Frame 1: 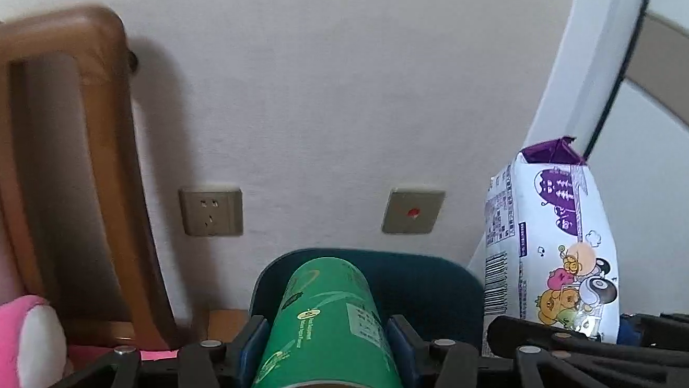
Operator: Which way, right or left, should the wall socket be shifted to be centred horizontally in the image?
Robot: right
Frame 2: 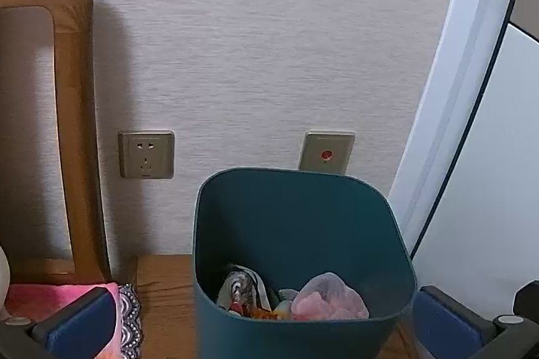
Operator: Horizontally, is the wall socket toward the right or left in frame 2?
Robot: left
